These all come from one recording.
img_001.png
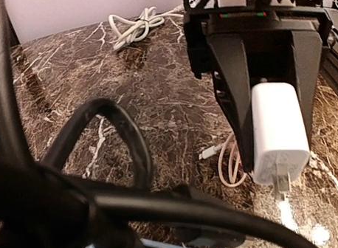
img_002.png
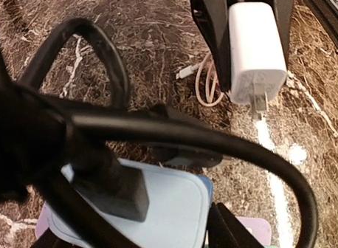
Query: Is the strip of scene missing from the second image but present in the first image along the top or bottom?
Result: top
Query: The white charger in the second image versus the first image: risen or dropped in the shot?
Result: risen
